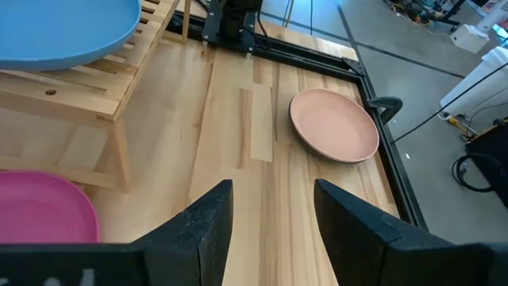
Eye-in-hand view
wrist-cam vertical offset from the gripper's centerline to the blue plate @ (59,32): 71mm up
the blue plate left/right of gripper: Left
the blue plate offset from the jaw tips along pointing direction: 188mm
